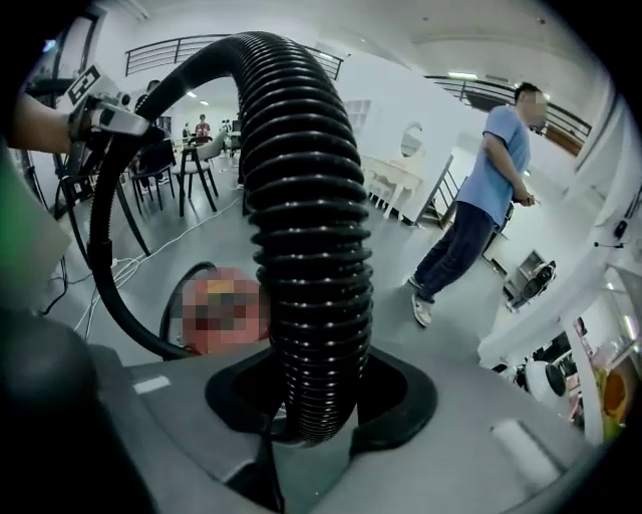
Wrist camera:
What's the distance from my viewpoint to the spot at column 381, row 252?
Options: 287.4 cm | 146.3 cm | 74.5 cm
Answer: 146.3 cm
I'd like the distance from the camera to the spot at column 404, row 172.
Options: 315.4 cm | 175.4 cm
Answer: 175.4 cm
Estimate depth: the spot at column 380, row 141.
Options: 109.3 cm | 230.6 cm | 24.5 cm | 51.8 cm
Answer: 230.6 cm
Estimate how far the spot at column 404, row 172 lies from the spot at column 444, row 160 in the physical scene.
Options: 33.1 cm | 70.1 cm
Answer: 70.1 cm
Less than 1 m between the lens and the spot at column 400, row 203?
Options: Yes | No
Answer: No
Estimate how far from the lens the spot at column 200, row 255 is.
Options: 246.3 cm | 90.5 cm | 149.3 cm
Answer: 90.5 cm
